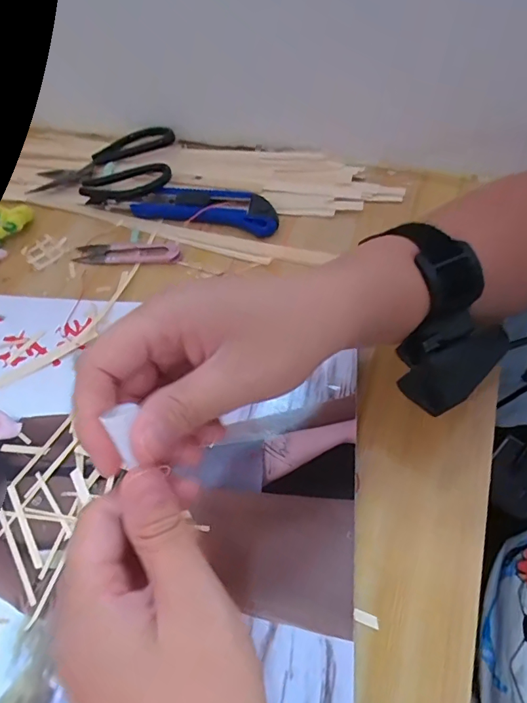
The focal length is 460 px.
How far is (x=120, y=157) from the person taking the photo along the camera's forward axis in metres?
0.462

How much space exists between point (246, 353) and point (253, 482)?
0.436 feet

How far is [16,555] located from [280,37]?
0.420m

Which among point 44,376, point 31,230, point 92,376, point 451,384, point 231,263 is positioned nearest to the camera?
point 92,376

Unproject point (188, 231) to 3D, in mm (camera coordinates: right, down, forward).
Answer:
(-68, -109, 418)

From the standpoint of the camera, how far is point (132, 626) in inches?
5.98

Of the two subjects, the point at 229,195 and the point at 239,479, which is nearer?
the point at 239,479

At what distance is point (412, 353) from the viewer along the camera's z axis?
0.265 m

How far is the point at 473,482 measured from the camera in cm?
29.7

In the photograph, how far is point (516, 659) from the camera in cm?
27.8

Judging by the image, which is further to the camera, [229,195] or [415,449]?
[229,195]

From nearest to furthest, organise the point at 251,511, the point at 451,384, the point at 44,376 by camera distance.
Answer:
1. the point at 451,384
2. the point at 251,511
3. the point at 44,376

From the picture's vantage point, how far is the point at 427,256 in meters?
0.243

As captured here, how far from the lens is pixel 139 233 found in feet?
1.376

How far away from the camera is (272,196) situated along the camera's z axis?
42.4 centimetres

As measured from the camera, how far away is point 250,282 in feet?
0.676

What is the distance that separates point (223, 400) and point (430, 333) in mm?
132

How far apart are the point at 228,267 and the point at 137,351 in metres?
0.220

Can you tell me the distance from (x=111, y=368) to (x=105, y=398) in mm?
12

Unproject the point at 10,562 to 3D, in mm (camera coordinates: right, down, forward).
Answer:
(-154, 128, 279)

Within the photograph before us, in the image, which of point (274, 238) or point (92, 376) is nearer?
point (92, 376)

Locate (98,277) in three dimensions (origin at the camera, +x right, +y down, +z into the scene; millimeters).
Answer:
(-144, -65, 401)

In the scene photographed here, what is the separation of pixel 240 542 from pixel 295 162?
0.338 meters
